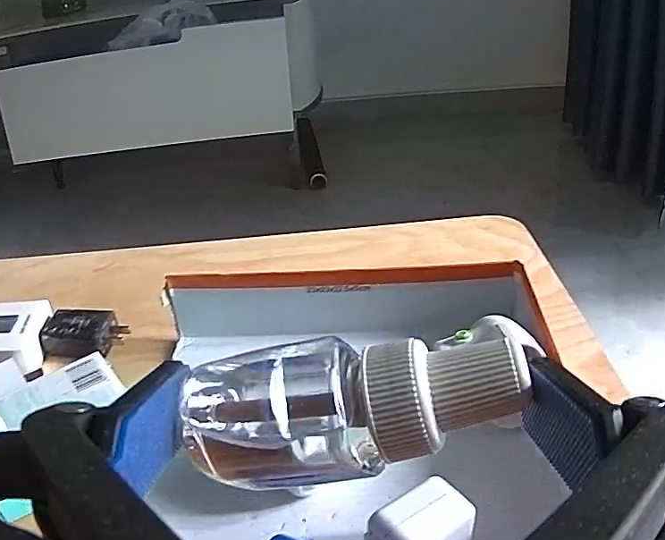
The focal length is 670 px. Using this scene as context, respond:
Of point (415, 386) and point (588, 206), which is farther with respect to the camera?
point (588, 206)

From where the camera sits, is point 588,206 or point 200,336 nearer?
point 200,336

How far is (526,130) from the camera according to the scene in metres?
1.57

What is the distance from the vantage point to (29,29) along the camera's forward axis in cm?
118.3

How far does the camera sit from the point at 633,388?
0.83m

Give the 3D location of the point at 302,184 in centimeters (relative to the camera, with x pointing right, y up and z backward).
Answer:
(-6.4, 18.1, -141.1)

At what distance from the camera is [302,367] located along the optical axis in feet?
0.39

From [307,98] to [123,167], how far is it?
0.53 metres

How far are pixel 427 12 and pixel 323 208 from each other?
58.5 cm

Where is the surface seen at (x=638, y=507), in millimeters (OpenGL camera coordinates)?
(33, -27, -65)

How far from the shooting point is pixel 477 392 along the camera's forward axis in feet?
0.38

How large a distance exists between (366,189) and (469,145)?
313 millimetres

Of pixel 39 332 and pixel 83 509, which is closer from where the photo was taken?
pixel 83 509

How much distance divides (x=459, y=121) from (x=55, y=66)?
984 millimetres

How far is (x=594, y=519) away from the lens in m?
0.06

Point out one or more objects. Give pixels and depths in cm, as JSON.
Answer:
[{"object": "grey cap", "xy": [399, 399], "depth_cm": 11.4}, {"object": "lid", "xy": [350, 283], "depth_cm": 38.9}, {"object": "white charger", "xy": [422, 520], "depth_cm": 24.1}]

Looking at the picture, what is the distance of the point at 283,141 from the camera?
5.210ft

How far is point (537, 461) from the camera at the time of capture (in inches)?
12.05
